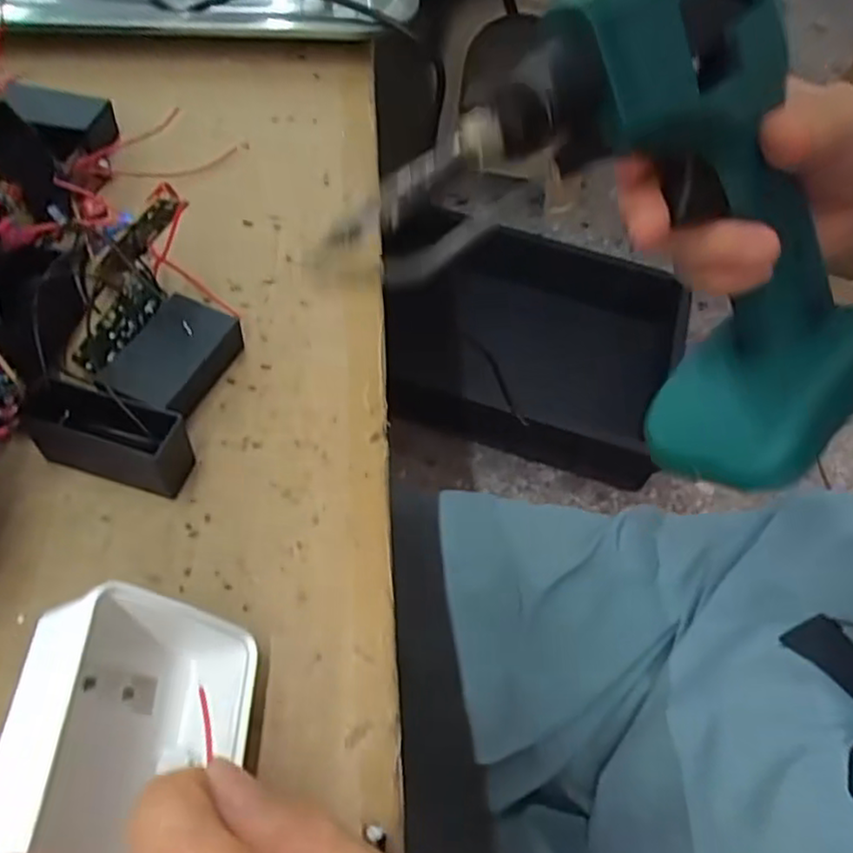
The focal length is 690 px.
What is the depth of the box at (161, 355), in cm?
25.9
